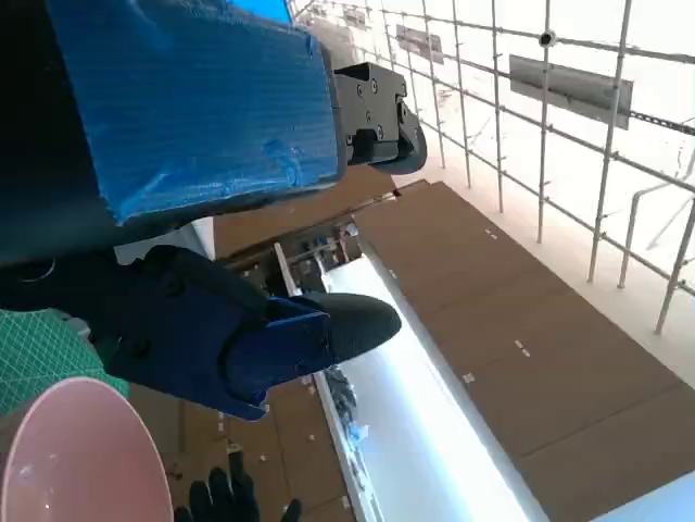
Tell me the distance from the camera to pixel (78, 475). No need to be exact. Answer in a sentence.
Seen from the camera, pixel (78, 475) lies at a depth of 0.4 m.
Is pixel (668, 128) nearer to the camera than pixel (533, 76), or the other way round? Answer in a sentence.
Pixel (533, 76) and pixel (668, 128) differ in depth, and the closer of them is pixel (668, 128).
Which sits closer to the camera, pixel (571, 345) or pixel (363, 252), in this frame? Answer in a sentence.
Of pixel (363, 252) and pixel (571, 345), the one nearer the lens is pixel (571, 345).
Is pixel (529, 134) nearer the camera than pixel (655, 479) is?
nope
How far apart, point to point, are pixel (363, 252) and pixel (668, 128)? No need to be exact. Answer in a sentence.
The vector from pixel (363, 252) to pixel (668, 128) has a length of 2.2 m.
